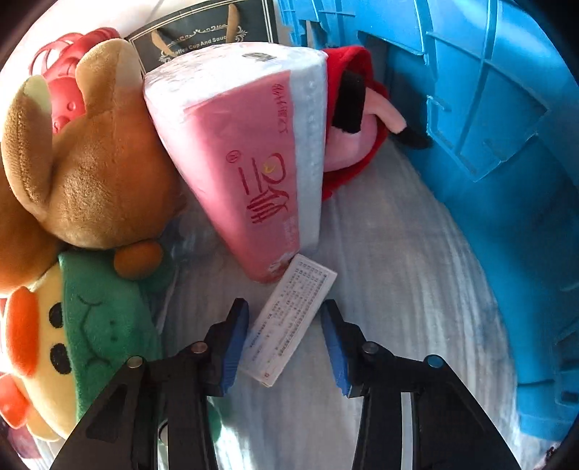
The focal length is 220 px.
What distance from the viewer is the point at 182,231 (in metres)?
0.15

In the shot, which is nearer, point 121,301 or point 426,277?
point 121,301

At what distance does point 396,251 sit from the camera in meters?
0.13

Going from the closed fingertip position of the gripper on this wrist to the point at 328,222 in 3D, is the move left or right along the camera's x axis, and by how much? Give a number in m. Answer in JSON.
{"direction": "right", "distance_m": 0.026}

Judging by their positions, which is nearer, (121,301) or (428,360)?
(428,360)

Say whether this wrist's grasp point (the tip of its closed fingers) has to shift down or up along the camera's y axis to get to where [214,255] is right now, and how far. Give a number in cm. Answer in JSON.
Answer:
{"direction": "up", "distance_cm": 3.0}

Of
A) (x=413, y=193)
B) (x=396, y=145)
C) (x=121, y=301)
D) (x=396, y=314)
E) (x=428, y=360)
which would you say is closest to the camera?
(x=428, y=360)

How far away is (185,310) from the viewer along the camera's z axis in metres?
0.12

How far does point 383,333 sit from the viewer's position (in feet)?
0.35

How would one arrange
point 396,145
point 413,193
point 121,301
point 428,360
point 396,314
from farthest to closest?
point 396,145, point 413,193, point 396,314, point 121,301, point 428,360

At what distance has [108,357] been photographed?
63mm

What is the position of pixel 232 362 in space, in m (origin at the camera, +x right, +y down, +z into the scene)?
(-0.022, 0.047, 0.081)

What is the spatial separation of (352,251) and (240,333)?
80 mm

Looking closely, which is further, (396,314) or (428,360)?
(396,314)

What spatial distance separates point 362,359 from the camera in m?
0.07

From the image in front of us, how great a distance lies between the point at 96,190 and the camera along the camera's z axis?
0.209ft

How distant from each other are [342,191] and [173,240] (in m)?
0.13

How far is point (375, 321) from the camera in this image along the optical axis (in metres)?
0.11

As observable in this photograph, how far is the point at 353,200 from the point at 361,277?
2.15 inches

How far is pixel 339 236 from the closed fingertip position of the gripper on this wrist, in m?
0.05

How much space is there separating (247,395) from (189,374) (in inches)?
2.07

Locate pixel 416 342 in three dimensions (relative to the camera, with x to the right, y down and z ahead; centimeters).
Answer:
(7.3, 5.4, 10.1)

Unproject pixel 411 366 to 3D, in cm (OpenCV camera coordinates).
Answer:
(4.5, 4.3, 6.2)

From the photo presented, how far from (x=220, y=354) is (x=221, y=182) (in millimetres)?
62

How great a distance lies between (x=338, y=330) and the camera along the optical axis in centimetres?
8.6

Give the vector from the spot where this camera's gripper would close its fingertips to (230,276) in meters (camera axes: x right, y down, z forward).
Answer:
(-0.034, -0.019, 0.002)

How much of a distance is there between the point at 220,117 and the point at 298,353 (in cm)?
11.0
